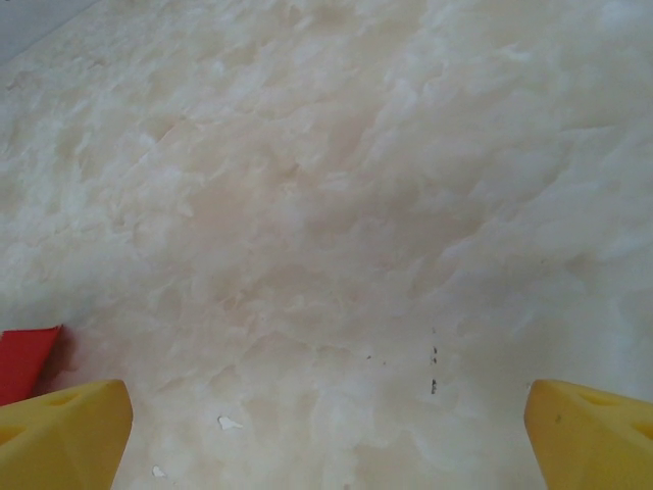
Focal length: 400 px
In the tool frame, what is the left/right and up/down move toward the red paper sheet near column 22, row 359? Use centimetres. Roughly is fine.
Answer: 21 to the left / 12 down
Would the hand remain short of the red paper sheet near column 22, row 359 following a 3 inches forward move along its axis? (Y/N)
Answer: Y.
